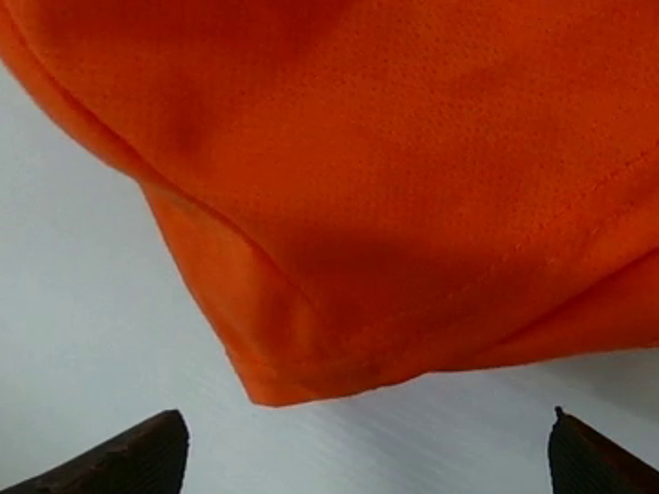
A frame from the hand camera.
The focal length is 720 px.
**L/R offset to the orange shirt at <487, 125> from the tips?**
Close to 2 centimetres to the right.

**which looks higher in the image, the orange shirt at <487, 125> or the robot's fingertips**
The orange shirt at <487, 125> is higher in the image.

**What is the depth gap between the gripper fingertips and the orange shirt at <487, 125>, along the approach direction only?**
About 3 centimetres, forward only.

